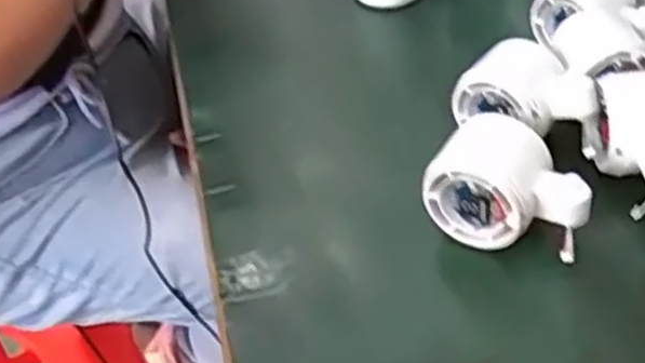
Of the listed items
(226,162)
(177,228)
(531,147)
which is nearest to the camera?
(531,147)

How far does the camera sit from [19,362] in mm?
1154

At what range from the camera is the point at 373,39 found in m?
0.598

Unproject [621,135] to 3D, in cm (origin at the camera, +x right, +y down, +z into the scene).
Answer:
(16.8, -2.6, 41.7)

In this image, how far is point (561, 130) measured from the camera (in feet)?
1.447

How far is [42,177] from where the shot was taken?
2.390 feet

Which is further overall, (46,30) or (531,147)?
(46,30)

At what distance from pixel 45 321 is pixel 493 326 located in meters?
0.474

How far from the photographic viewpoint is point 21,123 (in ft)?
2.326

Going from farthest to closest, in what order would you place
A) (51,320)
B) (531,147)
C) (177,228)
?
(51,320) → (177,228) → (531,147)

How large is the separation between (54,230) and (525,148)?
0.466 metres

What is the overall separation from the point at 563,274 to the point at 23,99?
0.494 metres

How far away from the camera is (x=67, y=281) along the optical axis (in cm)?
71.7

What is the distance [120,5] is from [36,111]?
0.139 m

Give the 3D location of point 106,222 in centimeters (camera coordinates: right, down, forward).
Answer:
(-18.4, 3.5, 71.3)

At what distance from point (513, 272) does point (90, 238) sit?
0.423 m

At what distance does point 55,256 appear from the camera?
0.713 metres

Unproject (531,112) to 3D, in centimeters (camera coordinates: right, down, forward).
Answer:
(12.0, -4.0, 43.5)

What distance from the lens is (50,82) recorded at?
0.703 meters

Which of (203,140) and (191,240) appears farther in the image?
(191,240)

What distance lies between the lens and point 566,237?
0.401 m

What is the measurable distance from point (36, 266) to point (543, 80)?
47.5 centimetres

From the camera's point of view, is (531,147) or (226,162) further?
(226,162)
